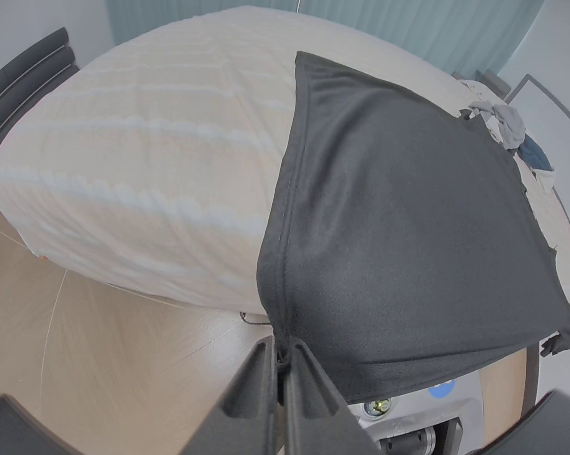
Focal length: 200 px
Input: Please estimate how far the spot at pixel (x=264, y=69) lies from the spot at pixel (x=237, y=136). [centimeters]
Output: 16.9
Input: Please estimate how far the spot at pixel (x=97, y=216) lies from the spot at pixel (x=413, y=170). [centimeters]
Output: 30.4
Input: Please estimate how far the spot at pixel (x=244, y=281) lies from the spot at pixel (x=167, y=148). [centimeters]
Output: 13.7
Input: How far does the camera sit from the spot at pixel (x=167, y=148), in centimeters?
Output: 14.3
